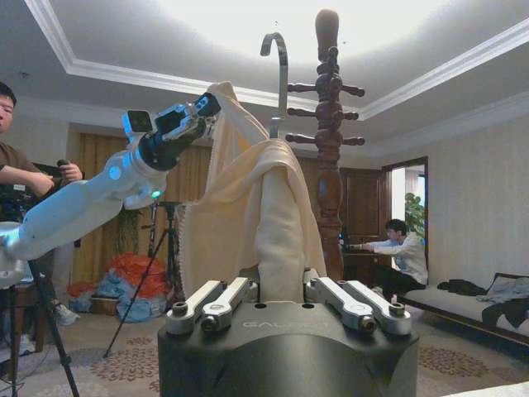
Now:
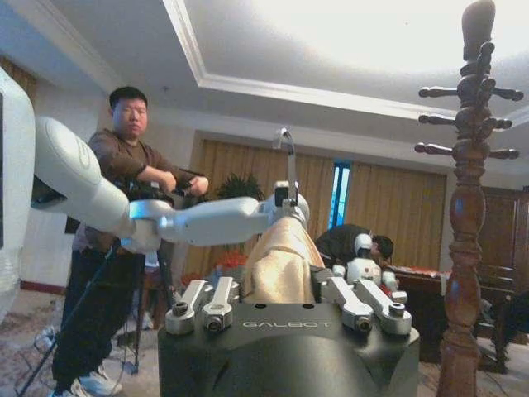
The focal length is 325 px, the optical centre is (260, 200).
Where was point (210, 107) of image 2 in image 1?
[84, 97]
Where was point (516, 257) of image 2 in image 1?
[380, 226]
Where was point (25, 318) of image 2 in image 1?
out of view
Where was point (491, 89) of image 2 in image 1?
[339, 87]
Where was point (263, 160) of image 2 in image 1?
hidden
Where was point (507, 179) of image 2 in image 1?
[370, 161]
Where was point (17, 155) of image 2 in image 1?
out of view
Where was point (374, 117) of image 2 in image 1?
[257, 107]
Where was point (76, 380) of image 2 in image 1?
out of view
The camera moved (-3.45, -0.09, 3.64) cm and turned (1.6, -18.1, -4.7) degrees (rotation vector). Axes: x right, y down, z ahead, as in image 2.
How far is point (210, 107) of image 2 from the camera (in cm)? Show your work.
In image 1: (84, 97)
Lens distortion: small
With the camera's turn undone = (84, 97) rotated by (-1.6, 18.1, 4.7) degrees = (209, 108)
Disparity in x = 209 - 210 = -1 px, too small to triangulate
Depth by eye ≈ 415.6 cm
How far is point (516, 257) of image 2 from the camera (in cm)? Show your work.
In image 1: (380, 226)
Lens distortion: small
With the camera's turn undone = (380, 226) rotated by (-1.6, 18.1, 4.7) degrees = (514, 258)
Disparity in x = 514 - 516 = -2 px, too small to triangulate
Depth by eye ≈ 429.7 cm
